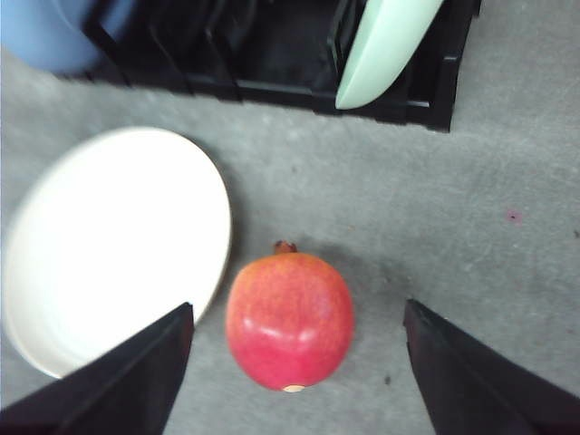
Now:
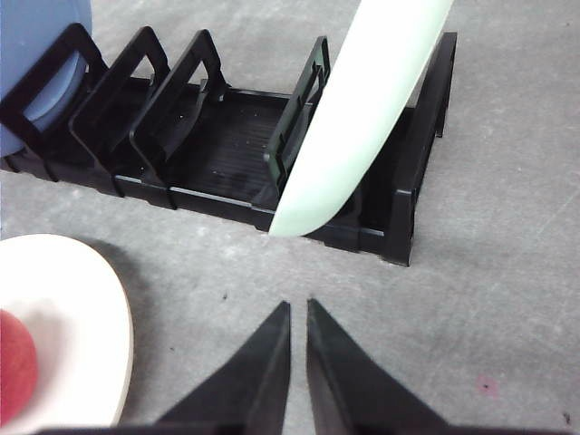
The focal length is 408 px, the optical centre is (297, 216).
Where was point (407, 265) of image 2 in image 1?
[448, 131]
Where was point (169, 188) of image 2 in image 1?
[237, 83]
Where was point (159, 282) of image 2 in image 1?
[238, 163]
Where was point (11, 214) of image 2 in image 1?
[99, 120]
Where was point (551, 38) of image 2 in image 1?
out of view
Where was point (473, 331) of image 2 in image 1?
[504, 177]
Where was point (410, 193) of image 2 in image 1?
[455, 59]
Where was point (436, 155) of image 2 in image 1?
[473, 33]
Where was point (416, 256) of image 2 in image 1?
[456, 123]
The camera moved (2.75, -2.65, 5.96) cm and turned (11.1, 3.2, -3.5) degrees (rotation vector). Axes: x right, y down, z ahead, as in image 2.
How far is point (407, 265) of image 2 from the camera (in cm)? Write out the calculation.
Match in image 1: (448, 131)
Lens distortion: small
Without the rotation = (448, 131) rotated by (-11.1, -3.2, 3.5) degrees = (422, 220)
Parallax in y = 220 − 265 = -45 px
Pixels from centre = 220 − 216 = 4 px
Depth = (focal length × move down − pixels from centre × move ahead) ÷ parallax = (408 × (-2.65) − 4 × 5.96) ÷ (-45) = (-1081.2 − 23.84) ÷ (-45) = -1105.04 ÷ (-45) = 24.6 cm
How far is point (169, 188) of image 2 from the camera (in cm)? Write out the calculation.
Match in image 1: (237, 83)
Lens distortion: small
Without the rotation = (237, 83) rotated by (-11.1, -3.2, 3.5) degrees = (222, 161)
Parallax in x = 222 − 169 = 53 px
Pixels from centre = 222 − 297 = -75 px
Depth = (focal length × move right − pixels from centre × move ahead) ÷ parallax = (408 × 2.75 − (-75) × 5.96) ÷ 53 = (1122 − (-447)) ÷ 53 = 1569 ÷ 53 = 29.6 cm
